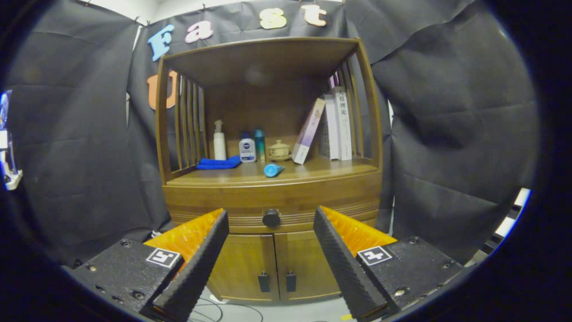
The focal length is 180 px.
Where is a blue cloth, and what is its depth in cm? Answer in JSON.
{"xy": [209, 164], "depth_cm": 58.9}
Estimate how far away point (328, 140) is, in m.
0.583
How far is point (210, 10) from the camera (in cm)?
109.7
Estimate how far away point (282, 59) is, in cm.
53.7
